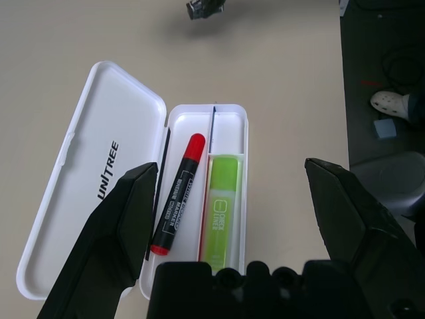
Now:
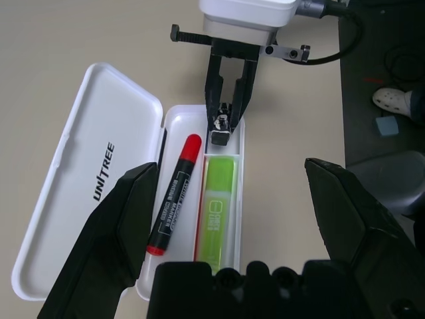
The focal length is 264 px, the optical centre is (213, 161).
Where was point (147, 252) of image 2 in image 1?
[151, 252]
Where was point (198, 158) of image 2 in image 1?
[202, 157]
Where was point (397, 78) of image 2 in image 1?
[394, 82]
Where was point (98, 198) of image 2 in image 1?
[102, 196]
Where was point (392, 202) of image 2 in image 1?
[393, 203]
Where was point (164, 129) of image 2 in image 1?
[167, 128]
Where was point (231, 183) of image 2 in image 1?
[235, 182]
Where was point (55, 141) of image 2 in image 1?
[57, 140]
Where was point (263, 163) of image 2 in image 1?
[267, 163]
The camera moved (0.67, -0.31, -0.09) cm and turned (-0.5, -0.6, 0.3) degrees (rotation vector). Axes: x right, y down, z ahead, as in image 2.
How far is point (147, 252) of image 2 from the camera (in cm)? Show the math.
Same point in image 1: (151, 252)
Lens distortion: small
Without the rotation = (151, 252) rotated by (0.5, 0.6, -0.3) degrees = (155, 250)
Parallax in x = 155 - 147 = 8 px, too small to triangulate
Depth: about 23.2 cm
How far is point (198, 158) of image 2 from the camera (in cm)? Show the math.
Same point in image 1: (202, 157)
Lens distortion: small
Without the rotation = (202, 157) rotated by (0.5, 0.6, -0.3) degrees = (205, 155)
Parallax in x = 205 - 198 = 7 px, too small to triangulate
Depth: about 27.4 cm
